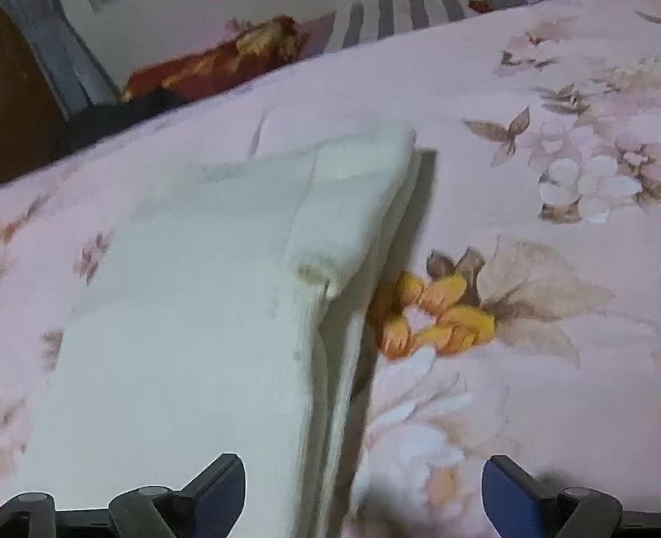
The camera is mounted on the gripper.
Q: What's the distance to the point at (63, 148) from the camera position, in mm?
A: Depth: 1284 mm.
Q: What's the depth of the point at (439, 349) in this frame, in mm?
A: 236 mm, roughly.
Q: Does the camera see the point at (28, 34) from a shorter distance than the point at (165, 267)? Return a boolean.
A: false
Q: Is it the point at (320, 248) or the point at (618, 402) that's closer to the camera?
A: It's the point at (618, 402).
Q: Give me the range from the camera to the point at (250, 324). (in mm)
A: 241 mm.
